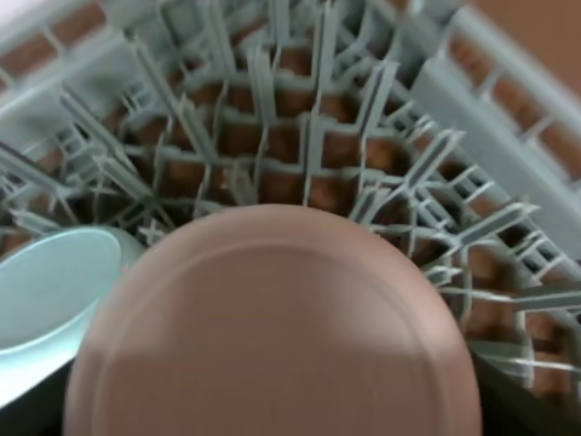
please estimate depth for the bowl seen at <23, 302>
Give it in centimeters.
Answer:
The camera is 18.5 centimeters from the bowl seen at <23, 302>.
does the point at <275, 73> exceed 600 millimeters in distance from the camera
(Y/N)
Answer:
N
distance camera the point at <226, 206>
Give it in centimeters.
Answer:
28.7 centimeters, roughly.
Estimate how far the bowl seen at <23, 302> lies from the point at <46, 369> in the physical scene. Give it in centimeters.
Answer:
roughly 4.3 centimeters
